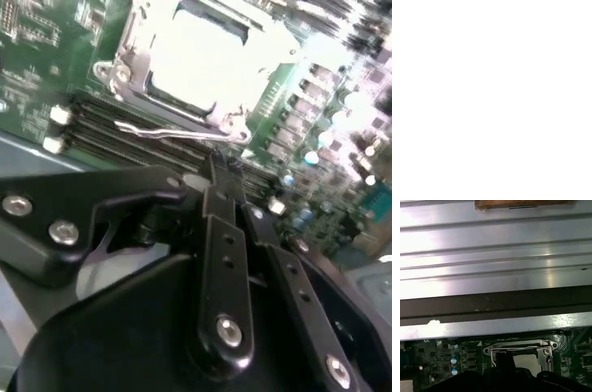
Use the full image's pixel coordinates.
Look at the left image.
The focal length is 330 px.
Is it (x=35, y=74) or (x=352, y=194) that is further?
(x=352, y=194)

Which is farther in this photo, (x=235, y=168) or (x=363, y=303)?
(x=235, y=168)

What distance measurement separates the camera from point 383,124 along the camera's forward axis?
203mm

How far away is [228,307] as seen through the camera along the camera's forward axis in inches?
2.67

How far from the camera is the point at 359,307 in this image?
3.78 inches

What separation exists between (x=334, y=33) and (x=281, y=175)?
89 millimetres

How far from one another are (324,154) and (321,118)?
0.026 metres

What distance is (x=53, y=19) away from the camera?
17.4 centimetres

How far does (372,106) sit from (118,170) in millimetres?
170

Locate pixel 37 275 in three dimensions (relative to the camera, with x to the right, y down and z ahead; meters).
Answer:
(-0.034, 0.017, 0.068)

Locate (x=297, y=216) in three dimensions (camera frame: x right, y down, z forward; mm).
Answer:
(73, 14, 233)

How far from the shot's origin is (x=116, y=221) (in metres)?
0.097

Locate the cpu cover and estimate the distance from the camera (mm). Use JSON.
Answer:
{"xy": [132, 49], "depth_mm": 176}

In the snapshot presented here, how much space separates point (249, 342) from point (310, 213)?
0.184 metres

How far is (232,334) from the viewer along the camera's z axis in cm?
6.2

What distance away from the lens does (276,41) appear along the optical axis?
6.96 inches

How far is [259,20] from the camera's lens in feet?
0.563

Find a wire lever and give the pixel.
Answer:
(166, 131)

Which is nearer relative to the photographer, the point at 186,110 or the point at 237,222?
the point at 237,222
